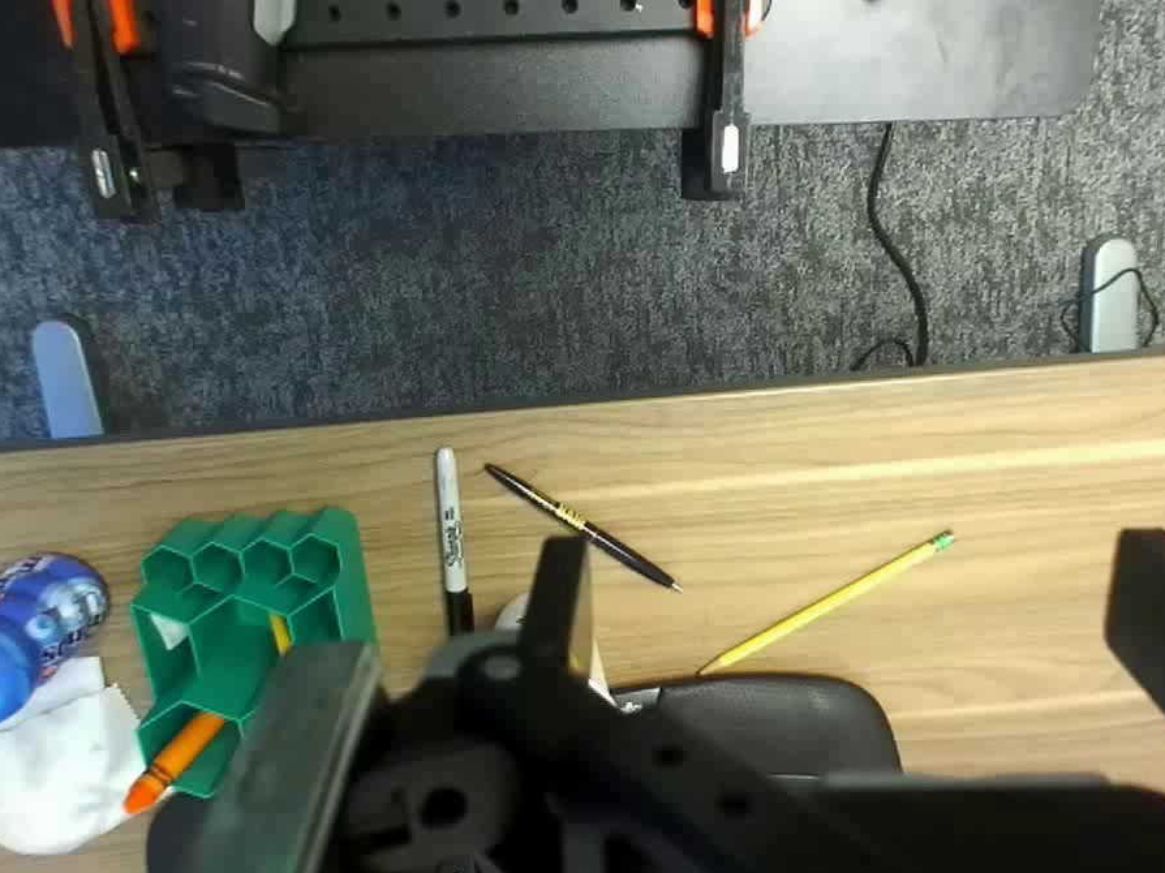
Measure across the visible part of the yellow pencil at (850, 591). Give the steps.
Physical span ≈ 17.5 cm
Opposite edges: (700, 674), (952, 535)
Apparent span = √((952 − 700)² + (674 − 535)²) = 288 px
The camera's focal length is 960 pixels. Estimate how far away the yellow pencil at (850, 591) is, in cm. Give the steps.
Distance from the camera = focal length × physical span / apparent span = 960 × 17.5 / 288 = 58.3 cm
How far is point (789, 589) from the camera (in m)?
0.577
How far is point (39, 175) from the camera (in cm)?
112.4
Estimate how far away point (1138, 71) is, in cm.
116.1
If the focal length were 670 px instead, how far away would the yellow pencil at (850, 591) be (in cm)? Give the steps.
Distance from the camera = focal length × physical span / apparent span = 670 × 17.5 / 288 = 40.7 cm
